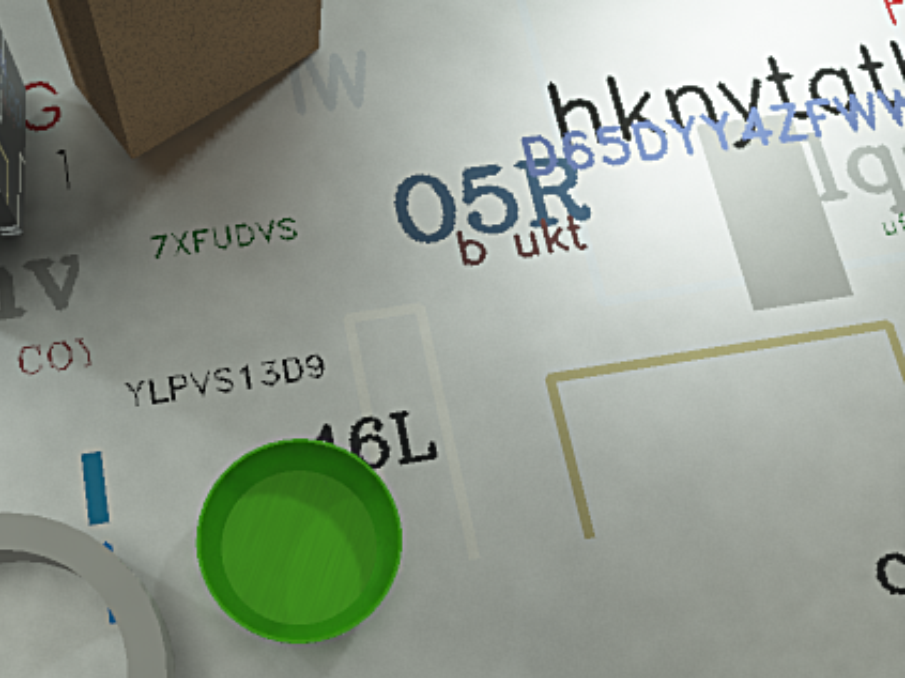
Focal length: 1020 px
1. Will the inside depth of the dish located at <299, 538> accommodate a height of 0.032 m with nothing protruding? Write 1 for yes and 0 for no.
0
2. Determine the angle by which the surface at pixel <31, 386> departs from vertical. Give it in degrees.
approximately 90°
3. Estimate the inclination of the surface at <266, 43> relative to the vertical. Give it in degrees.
approximately 0°
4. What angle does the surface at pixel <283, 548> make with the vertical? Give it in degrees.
approximately 90°
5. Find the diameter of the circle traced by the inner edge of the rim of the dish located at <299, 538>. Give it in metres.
approximately 0.060 m
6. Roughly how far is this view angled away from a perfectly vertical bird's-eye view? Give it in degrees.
approximately 23°
